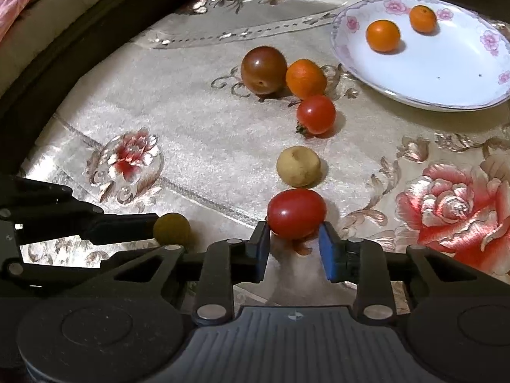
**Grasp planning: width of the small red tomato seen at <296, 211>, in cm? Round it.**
3 centimetres

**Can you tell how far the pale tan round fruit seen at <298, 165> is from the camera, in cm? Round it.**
About 18 centimetres.

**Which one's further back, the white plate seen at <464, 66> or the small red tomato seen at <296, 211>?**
I think the white plate.

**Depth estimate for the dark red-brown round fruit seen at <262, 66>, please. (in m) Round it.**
I'd estimate 0.22 metres.

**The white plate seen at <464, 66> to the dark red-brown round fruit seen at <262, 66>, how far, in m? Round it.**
Looks like 0.19 metres.

